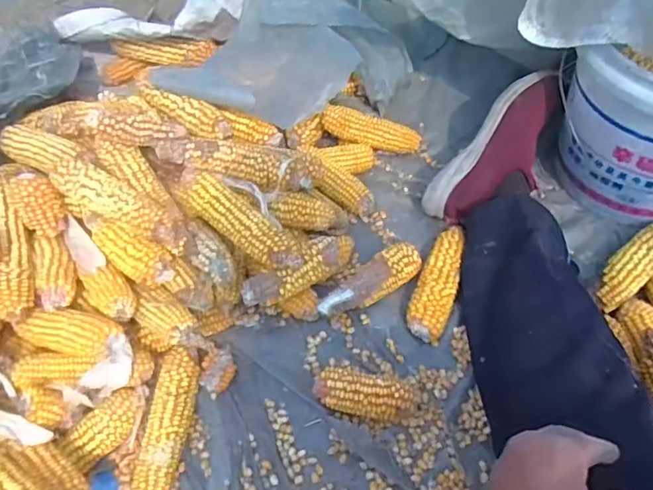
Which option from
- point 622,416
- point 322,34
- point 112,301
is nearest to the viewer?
point 622,416

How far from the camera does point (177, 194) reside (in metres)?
0.678

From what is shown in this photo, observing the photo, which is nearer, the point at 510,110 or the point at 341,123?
the point at 510,110

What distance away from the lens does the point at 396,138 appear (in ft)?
2.624

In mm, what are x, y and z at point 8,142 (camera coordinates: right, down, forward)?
(-431, -140, 709)

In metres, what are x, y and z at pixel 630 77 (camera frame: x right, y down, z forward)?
(0.319, -0.176, 0.547)

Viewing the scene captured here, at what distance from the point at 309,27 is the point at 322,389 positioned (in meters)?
0.520

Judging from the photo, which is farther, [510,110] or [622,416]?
[510,110]

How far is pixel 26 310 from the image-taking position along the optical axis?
1.899 feet

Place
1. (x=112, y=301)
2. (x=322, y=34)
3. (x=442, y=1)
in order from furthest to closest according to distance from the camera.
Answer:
(x=322, y=34) > (x=442, y=1) > (x=112, y=301)

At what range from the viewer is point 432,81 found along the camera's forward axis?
0.888 meters

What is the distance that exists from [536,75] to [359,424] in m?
0.504

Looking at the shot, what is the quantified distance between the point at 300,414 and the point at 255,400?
0.058 metres

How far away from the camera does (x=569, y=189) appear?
2.486 ft

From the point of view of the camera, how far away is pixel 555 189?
769 mm

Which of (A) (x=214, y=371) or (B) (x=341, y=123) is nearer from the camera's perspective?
(A) (x=214, y=371)

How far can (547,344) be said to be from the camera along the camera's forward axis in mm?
531

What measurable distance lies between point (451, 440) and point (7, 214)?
1.906ft

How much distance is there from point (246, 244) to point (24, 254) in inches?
10.16

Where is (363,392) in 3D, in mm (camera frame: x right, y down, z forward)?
(41, 166, 587)

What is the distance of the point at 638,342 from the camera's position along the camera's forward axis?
58.1 centimetres

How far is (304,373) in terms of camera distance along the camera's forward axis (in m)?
0.641

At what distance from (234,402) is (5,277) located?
29.5 centimetres
